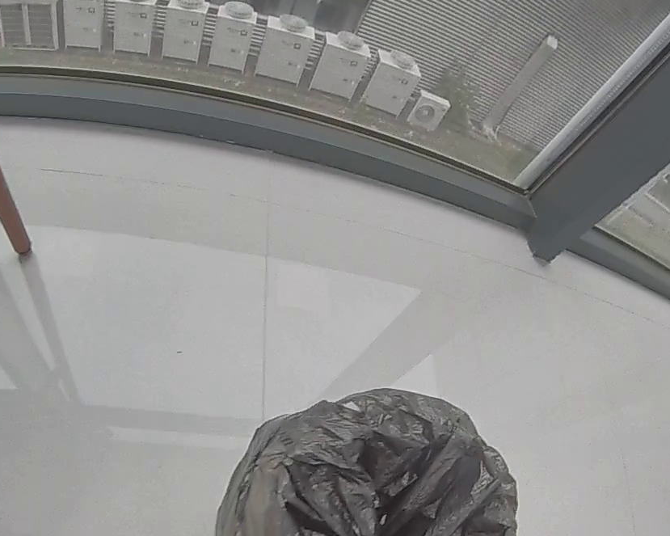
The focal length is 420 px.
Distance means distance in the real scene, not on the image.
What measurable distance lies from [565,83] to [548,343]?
20.09 inches

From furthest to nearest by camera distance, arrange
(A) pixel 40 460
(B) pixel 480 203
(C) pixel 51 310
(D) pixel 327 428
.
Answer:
(B) pixel 480 203, (C) pixel 51 310, (A) pixel 40 460, (D) pixel 327 428

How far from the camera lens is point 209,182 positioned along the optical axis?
27.10 inches

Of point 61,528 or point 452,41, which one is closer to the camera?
point 61,528

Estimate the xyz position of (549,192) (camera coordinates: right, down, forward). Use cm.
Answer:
(47.5, -18.5, 91.9)

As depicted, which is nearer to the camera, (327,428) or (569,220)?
(327,428)

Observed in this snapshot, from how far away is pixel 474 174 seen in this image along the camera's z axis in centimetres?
93.8

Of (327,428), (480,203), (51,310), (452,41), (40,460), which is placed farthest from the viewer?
(480,203)

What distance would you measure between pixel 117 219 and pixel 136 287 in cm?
11.9

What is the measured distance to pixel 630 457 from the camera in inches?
29.47

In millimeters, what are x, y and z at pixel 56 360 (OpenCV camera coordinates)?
(-340, 95, 443)

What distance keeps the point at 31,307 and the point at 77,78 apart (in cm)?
42.4

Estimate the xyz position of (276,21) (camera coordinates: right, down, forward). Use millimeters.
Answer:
(-85, -400, 655)

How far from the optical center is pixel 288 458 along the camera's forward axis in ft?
0.89

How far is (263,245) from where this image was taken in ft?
2.16

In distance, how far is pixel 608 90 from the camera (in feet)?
2.51

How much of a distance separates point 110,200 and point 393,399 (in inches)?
20.10

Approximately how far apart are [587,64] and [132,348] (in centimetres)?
90.7

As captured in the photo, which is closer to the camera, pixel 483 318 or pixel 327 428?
pixel 327 428

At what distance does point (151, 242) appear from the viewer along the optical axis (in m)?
0.58

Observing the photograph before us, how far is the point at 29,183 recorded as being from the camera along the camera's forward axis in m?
0.56

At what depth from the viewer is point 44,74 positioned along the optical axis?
24.89 inches

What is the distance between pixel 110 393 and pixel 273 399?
0.682 ft
